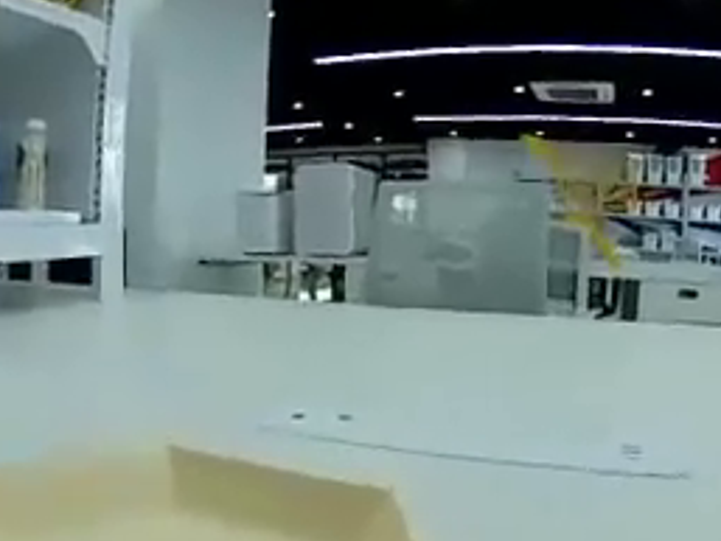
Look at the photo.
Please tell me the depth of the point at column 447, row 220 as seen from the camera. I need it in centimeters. 144.6 centimeters
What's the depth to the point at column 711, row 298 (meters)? 1.914 meters
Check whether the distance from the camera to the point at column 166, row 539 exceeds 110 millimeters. yes
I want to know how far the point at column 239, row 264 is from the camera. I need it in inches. 104.6 inches
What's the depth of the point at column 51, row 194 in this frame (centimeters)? 102.0 centimeters
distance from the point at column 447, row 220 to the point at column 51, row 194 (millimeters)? 908 millimeters
